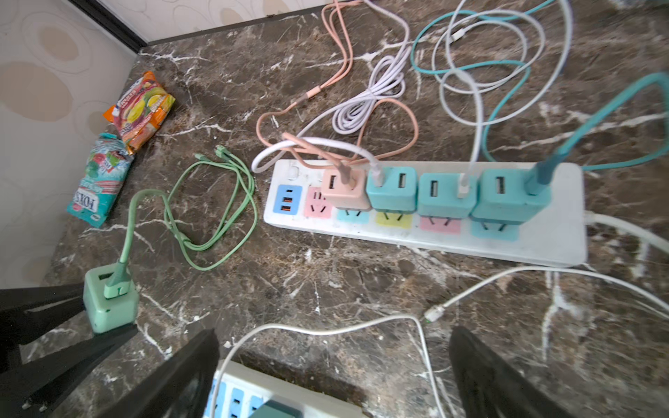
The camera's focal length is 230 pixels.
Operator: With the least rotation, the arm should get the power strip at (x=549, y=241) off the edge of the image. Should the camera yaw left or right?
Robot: Left.
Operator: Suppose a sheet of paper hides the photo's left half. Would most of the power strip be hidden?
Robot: No.
